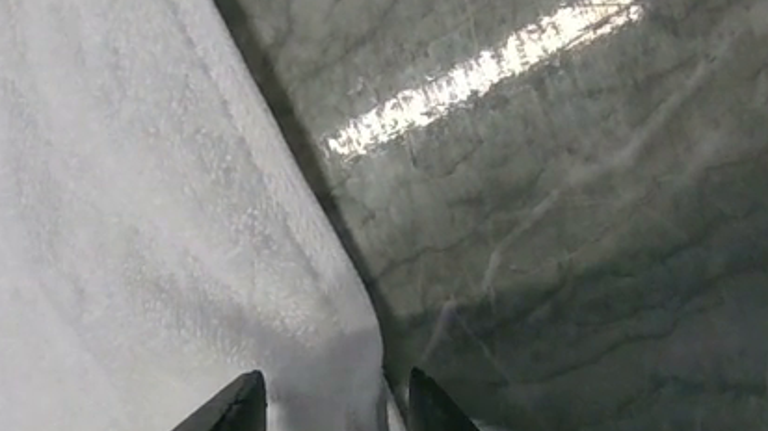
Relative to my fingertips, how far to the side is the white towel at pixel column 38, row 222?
3.3 inches left.
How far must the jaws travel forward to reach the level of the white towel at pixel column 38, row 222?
2.5 inches.
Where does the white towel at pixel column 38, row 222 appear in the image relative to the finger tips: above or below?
Above.
